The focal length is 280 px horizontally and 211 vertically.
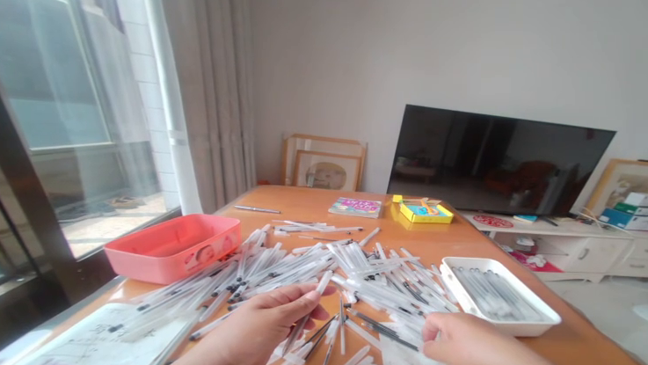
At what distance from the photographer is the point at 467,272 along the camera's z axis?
46.9 cm

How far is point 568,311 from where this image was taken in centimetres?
40.2

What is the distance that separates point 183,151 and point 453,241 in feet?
3.478

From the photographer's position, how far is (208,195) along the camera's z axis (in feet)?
4.082

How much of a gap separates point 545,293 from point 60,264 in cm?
126.8

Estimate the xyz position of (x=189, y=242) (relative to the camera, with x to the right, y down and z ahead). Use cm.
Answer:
(-29.9, 18.4, 67.2)

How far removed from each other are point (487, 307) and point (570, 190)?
2988 millimetres

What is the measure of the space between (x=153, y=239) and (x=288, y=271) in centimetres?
29.5

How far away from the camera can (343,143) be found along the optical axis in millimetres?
1838

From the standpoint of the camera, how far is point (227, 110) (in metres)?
1.225

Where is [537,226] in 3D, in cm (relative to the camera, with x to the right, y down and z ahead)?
(144.0, 37.4, 164.7)

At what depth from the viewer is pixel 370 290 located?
0.436 m

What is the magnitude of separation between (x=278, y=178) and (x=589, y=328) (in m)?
1.805

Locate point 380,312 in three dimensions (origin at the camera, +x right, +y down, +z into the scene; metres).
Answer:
(0.088, 0.275, 0.401)

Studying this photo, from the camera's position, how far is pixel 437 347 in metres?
0.264

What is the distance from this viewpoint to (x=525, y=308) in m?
0.352

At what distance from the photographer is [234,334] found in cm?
23.4
